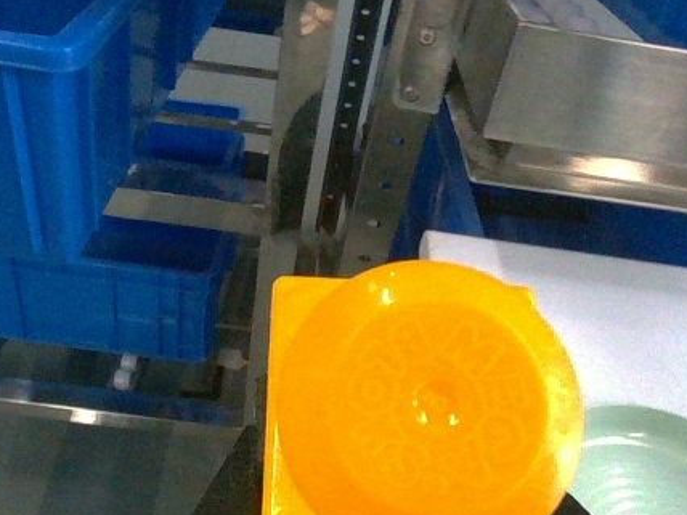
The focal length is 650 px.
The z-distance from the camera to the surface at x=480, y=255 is 49.7 cm.
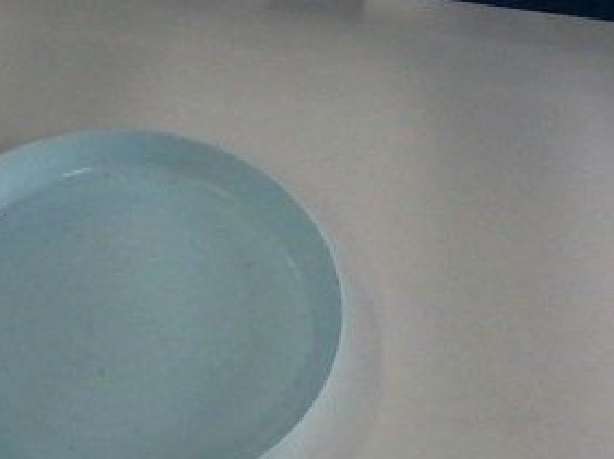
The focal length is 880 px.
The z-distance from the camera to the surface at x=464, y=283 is 39.7 cm.
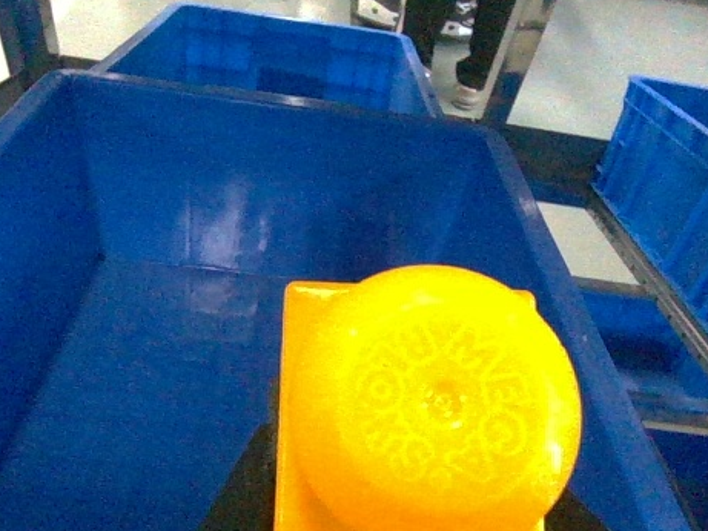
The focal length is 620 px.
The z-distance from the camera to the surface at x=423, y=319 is 6.6 cm.
